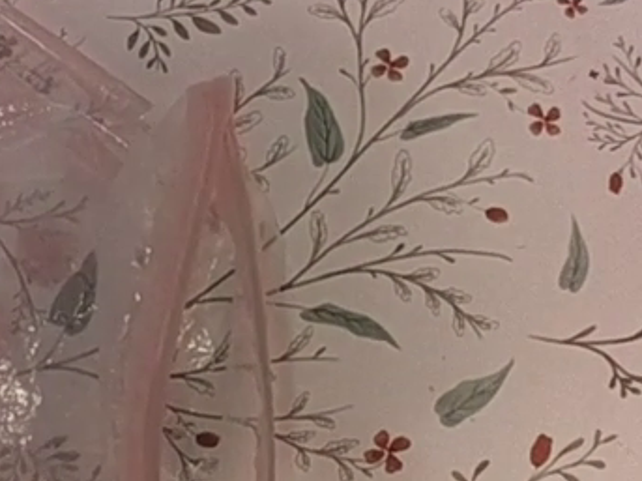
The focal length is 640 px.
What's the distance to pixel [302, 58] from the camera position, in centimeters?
Approximately 23.8 cm.
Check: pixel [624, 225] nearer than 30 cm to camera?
Yes.
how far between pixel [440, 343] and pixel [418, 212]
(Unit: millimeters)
Straight line: 47 mm.
